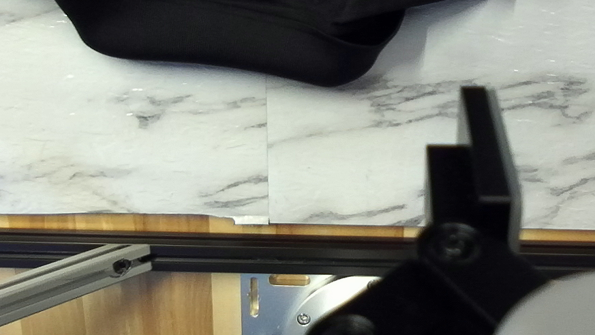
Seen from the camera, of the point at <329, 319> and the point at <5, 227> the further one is the point at <5, 227>.
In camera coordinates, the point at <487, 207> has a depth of 10.6 cm.
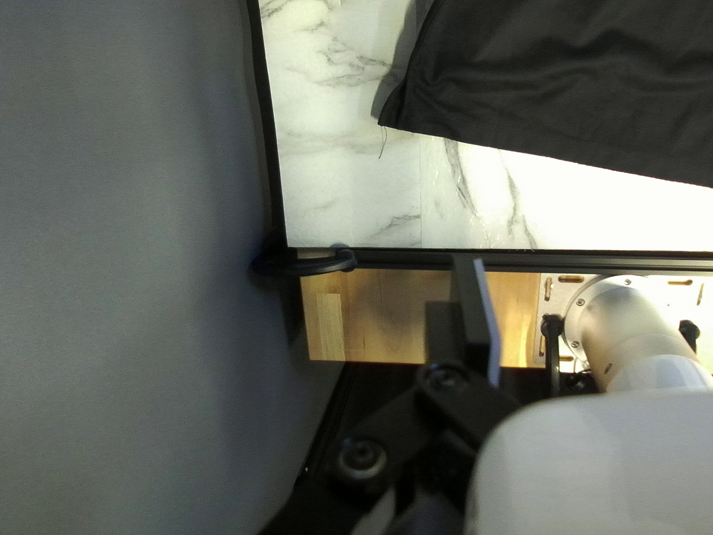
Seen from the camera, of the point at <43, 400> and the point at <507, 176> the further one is the point at <507, 176>.
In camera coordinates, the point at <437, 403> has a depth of 10.0 cm.
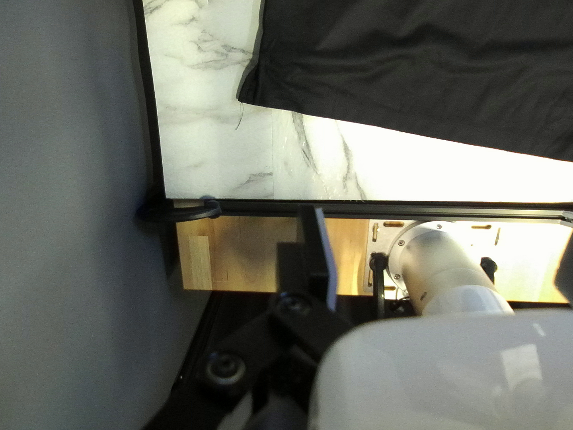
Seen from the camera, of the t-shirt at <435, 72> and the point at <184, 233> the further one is the point at <184, 233>.
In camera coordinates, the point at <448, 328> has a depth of 8.1 cm.
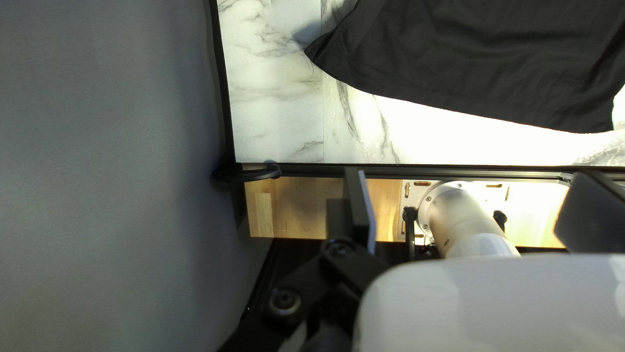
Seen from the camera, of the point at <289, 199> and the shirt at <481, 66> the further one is the point at <289, 199>.
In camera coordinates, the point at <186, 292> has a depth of 53.0 cm.
